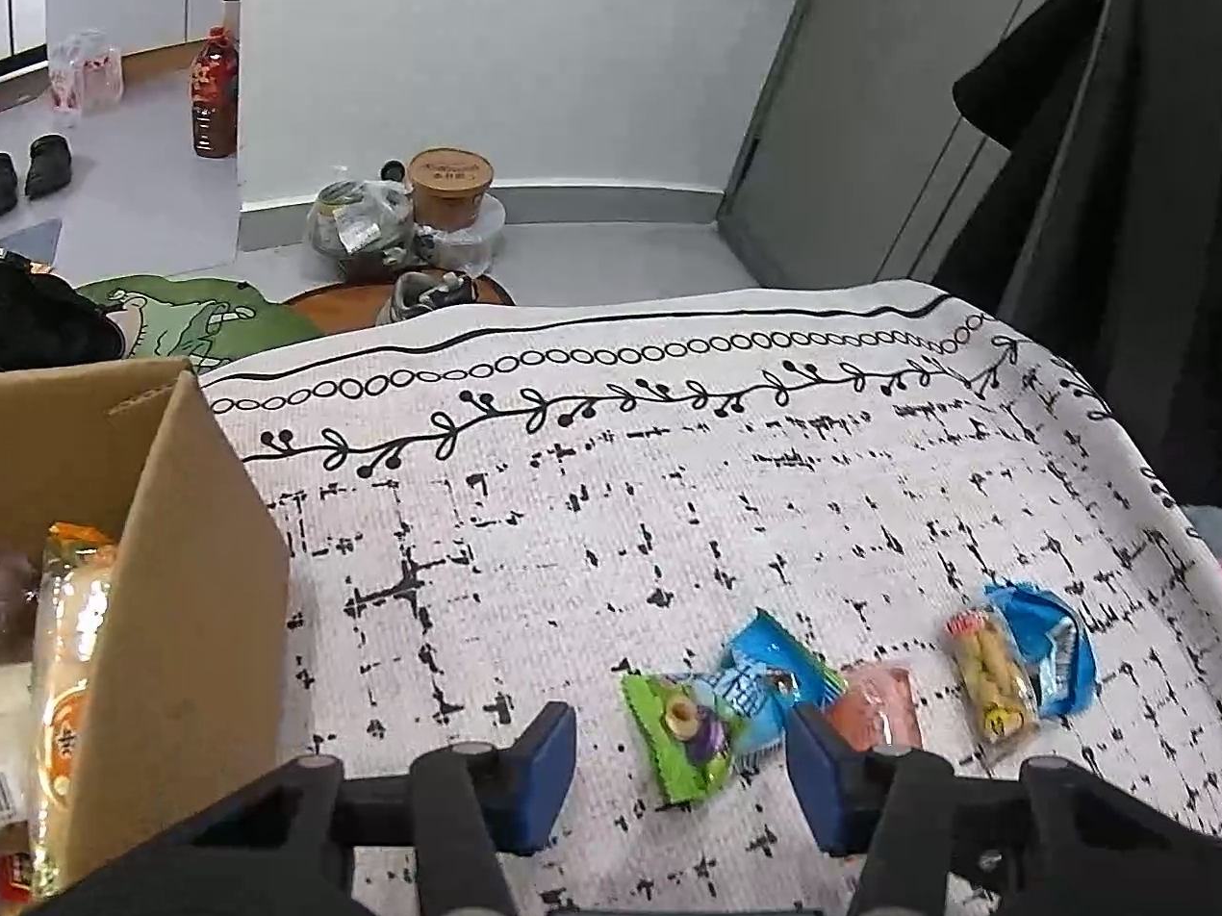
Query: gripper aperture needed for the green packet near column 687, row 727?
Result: 1.0 inches
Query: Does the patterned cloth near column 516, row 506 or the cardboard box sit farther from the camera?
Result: the patterned cloth
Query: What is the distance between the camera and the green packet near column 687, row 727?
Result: 7.7 inches
